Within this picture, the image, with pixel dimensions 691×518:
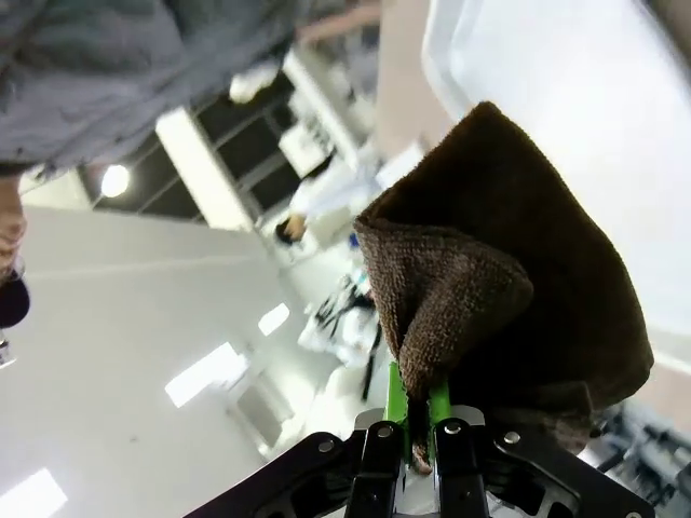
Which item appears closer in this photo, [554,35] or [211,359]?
[554,35]

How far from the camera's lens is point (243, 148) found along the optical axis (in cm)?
619.7

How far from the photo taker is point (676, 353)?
0.226 meters

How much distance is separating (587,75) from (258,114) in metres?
6.625

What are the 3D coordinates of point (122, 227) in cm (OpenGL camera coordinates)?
(-180.1, 36.3, -292.1)

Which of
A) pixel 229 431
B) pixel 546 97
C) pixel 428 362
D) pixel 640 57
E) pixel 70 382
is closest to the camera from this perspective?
pixel 428 362

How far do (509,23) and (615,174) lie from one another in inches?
5.56

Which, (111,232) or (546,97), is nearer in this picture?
(546,97)

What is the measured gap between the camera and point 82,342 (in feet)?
6.155

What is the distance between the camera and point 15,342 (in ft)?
4.625

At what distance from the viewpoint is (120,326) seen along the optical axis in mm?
2259

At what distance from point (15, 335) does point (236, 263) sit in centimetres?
341.4

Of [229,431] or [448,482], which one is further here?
[229,431]

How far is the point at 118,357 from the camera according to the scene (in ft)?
6.836

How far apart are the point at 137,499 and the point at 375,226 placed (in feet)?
6.886

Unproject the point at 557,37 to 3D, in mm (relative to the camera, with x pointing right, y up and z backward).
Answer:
(148, 158, -205)

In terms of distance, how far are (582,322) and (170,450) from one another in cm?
240.6

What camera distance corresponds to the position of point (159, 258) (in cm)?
321.5

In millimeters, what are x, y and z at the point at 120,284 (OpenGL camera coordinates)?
(-1555, -95, -2502)

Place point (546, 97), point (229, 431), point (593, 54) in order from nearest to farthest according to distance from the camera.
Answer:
point (593, 54) → point (546, 97) → point (229, 431)

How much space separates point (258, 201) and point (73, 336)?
4639 millimetres

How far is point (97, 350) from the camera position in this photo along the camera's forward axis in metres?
1.951

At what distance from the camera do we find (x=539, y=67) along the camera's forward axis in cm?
24.8
